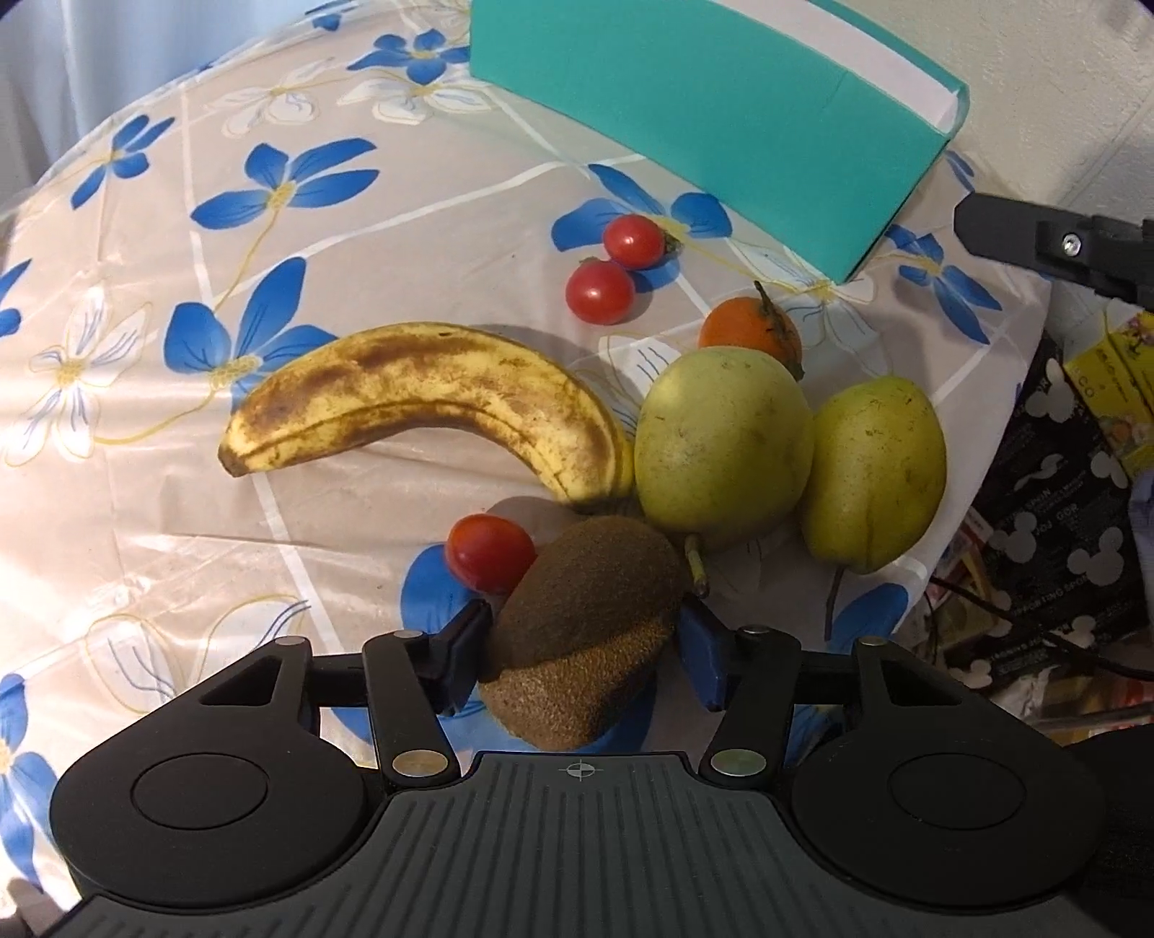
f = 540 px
What's the actual width across the brown kiwi? Tell me briefly. Around 0.04 meters across.
I want the one farther from the camera, the brown kiwi or the teal box. Answer in a sentence. The teal box lies farther out.
